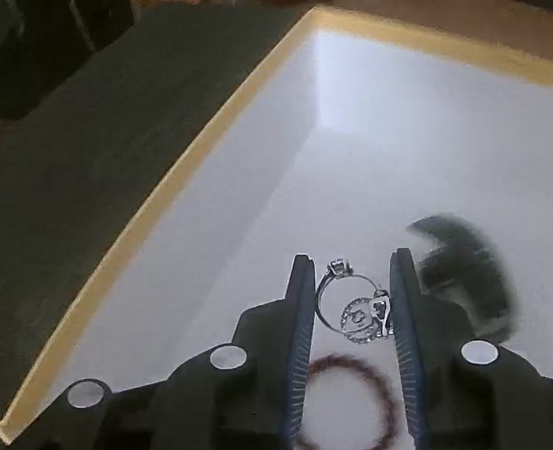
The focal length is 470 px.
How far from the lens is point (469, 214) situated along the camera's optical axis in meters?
0.315

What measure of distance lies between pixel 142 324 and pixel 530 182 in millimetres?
291

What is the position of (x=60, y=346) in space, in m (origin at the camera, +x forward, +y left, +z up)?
(0.178, 0.091, -0.053)

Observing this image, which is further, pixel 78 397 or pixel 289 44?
pixel 289 44

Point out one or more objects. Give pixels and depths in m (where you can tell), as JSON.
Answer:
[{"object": "white box", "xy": [494, 142], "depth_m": 0.309}, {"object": "red bracelet", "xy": [344, 419]}]

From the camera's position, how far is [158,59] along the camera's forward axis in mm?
460

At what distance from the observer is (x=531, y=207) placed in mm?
311

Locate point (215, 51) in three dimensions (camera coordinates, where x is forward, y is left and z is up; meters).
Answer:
(0.461, 0.067, 0.178)

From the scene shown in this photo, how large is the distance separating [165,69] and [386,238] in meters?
0.285

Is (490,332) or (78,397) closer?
(78,397)

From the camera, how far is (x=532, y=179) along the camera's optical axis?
0.318m

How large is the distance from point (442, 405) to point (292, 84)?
26.7 cm

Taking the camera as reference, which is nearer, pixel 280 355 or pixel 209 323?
pixel 280 355

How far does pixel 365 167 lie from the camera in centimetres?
34.8

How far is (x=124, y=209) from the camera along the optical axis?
1.143 ft

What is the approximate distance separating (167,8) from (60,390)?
1.594 feet

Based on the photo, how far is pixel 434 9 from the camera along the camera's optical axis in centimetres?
129.8

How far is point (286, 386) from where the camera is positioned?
0.083 m
